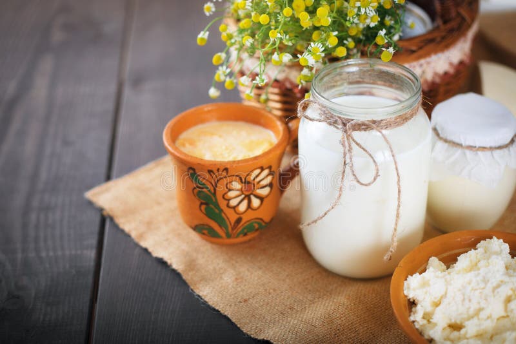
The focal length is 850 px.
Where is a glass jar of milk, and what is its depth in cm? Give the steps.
Position in the image: (378, 200)
Edge pixels: (358, 277), (370, 60)
Size in the image = sqrt((370 - 358)**2 + (277 - 60)**2) = 217 px
Physical size ~ 16.6 cm
Distance from the camera = focal length * physical size / size in the image = 850 * 16.6 / 217 = 65.0 cm
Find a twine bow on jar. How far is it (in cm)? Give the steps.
Position in the image: (347, 152)
Edge pixels: (318, 102), (391, 258)
Size in the image = sqrt((391 - 318)**2 + (258 - 102)**2) = 172 px
Physical size ~ 12.5 cm
Distance from the camera = focal length * physical size / size in the image = 850 * 12.5 / 172 = 61.8 cm
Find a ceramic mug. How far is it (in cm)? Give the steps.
Position in the image: (230, 181)
Edge pixels: (224, 243), (235, 103)
Size in the image = sqrt((235 - 224)**2 + (243 - 103)**2) = 140 px
Physical size ~ 11.5 cm
Distance from the camera = focal length * physical size / size in the image = 850 * 11.5 / 140 = 69.8 cm
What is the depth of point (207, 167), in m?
0.663
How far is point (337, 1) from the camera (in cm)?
64.9
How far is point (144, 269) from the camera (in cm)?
70.4
